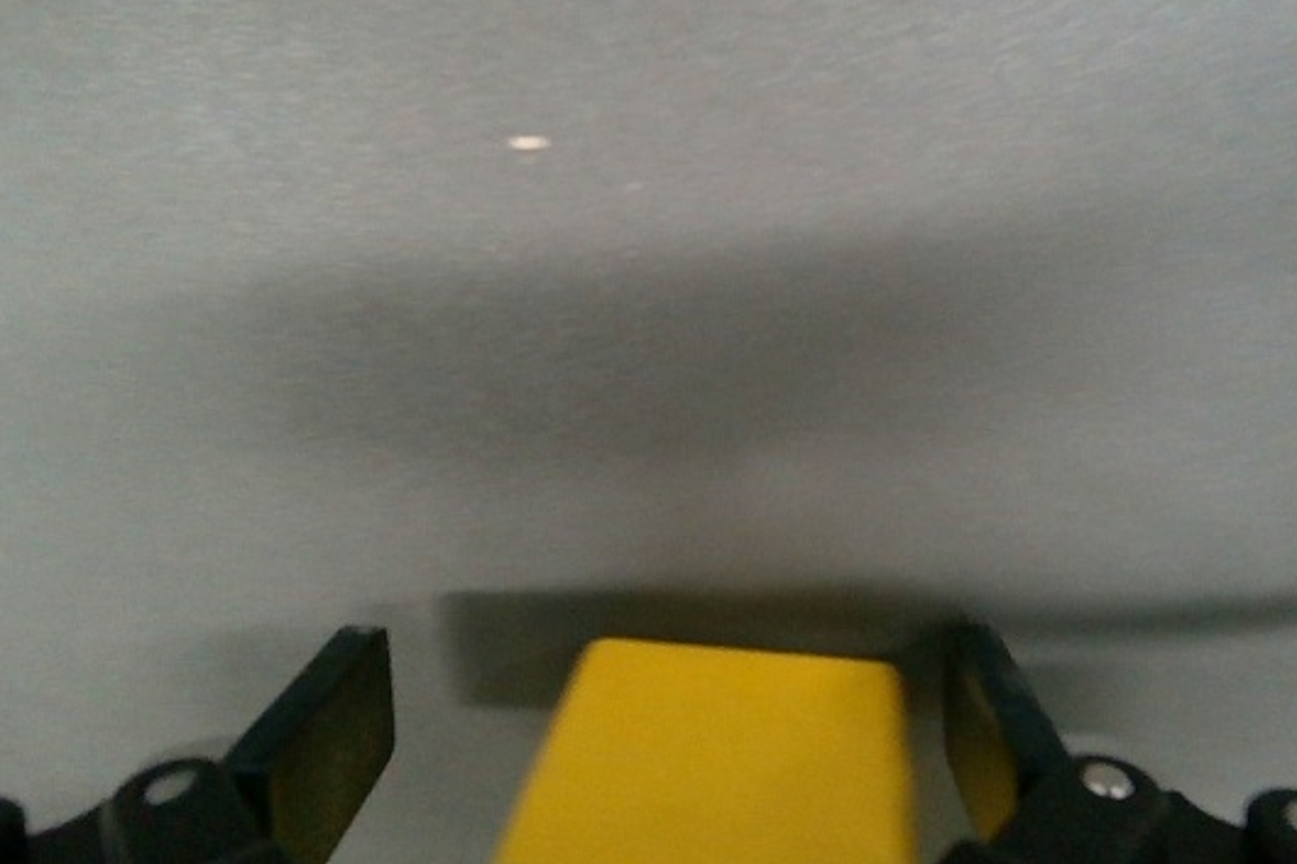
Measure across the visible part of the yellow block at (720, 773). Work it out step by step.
Real size ≈ 4.7 cm
Endpoints: (534, 773), (909, 773)
Apparent size = 909 − 534 = 375 px
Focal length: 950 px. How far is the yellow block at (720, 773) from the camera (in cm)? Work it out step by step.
Depth = focal length × real size / apparent size = 950 × 4.7 / 375 = 11.9 cm
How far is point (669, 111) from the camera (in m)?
0.133
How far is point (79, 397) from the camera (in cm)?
15.6
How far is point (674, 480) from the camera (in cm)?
14.5
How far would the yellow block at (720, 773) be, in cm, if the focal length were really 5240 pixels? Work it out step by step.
Depth = focal length × real size / apparent size = 5240 × 4.7 / 375 = 65.7 cm
